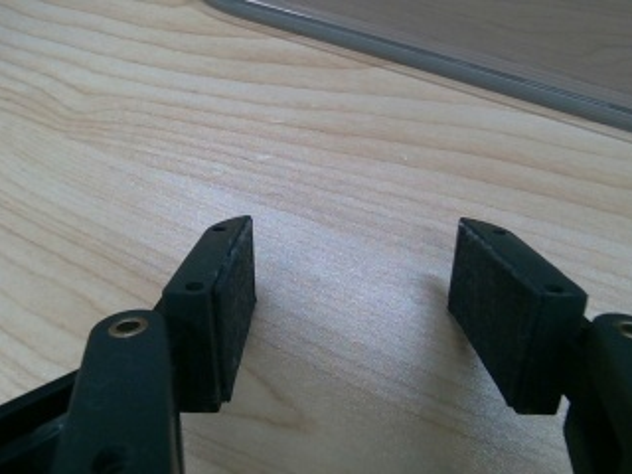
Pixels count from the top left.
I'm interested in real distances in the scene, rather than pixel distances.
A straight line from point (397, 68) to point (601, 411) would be 12.2 centimeters long.
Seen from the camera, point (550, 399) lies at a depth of 7.1 centimeters.
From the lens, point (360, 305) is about 10.6 centimeters away.
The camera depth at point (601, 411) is 6.1 centimeters.
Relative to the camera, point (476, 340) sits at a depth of 8.3 centimeters.
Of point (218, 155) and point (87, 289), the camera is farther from point (218, 155).
